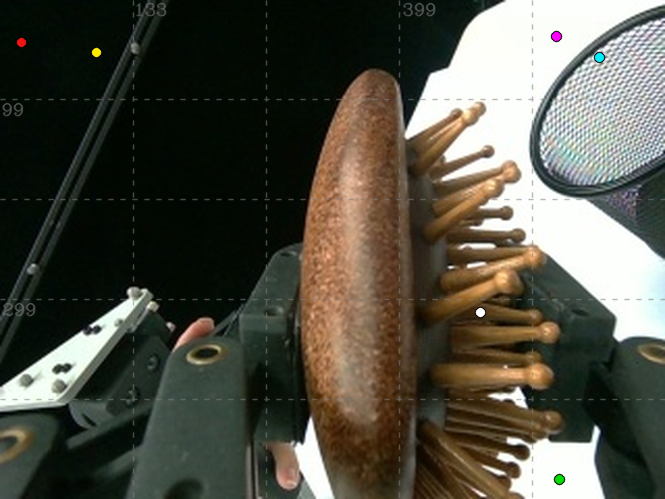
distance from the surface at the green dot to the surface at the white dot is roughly 22.0cm
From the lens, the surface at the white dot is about 8.5cm away.
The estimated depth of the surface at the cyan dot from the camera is 20.8cm.
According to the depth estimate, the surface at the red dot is 98.7cm from the camera.
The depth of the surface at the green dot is 24.2cm.
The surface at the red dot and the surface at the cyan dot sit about 114.7cm from each other.
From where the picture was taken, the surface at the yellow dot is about 104.9cm away.
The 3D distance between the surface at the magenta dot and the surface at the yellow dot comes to 101.2cm.
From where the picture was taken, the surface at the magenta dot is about 39.0cm away.
